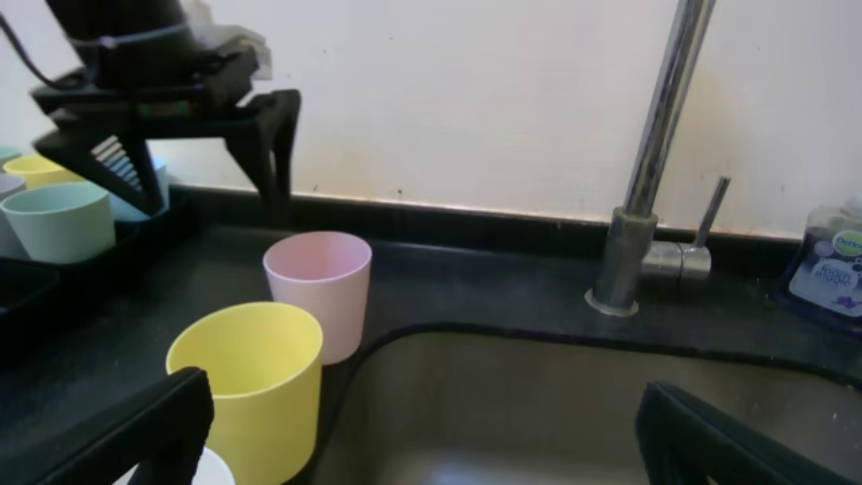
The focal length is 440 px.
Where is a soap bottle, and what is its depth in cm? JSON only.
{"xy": [823, 263], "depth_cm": 39.4}
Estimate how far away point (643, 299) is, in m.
0.41
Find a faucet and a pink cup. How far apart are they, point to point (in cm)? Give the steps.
Faucet: at (661, 160), depth ≈ 34.3 cm
Pink cup: at (319, 291), depth ≈ 28.7 cm
Difference across the image ≈ 27.0 cm
Depth difference = 34.3 - 28.7 = 5.6 cm
Total distance = √(difference across the image² + depth difference²) = √(27.0² + 5.6²) = 27.6 cm
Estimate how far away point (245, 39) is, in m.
0.31
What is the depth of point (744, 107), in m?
0.42
